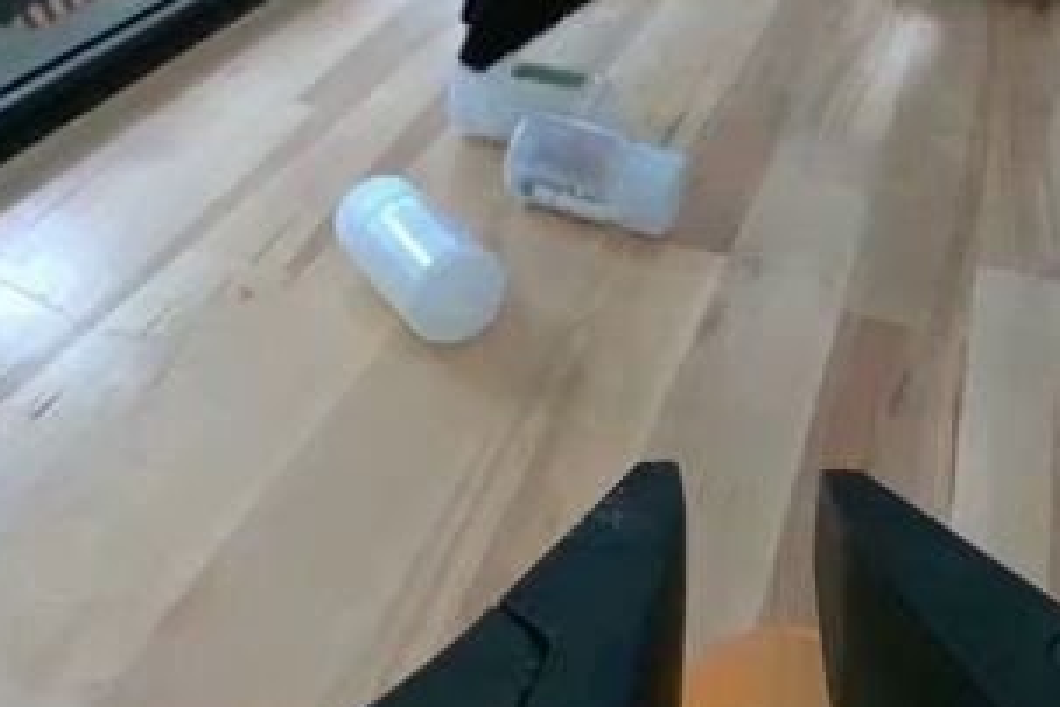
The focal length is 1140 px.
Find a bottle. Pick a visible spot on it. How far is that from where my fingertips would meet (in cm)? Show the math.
Where the fingertips would meet: at (763, 529), depth ≈ 11.0 cm
Bottle: at (421, 257), depth ≈ 35.9 cm
Ahead = object depth − fingertip depth = 35.9 − 11.0 = 24.9 cm
Right of the fingertips ≈ -8.5 cm
Down from the fingertips ≈ -4.2 cm
Straight-line distance = √(ahead² + right² + down²) = √(24.9² + (-8.5)² + (-4.2)²) = 26.6 cm
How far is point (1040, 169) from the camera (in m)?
0.509
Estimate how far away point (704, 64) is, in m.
0.581
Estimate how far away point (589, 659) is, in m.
0.070
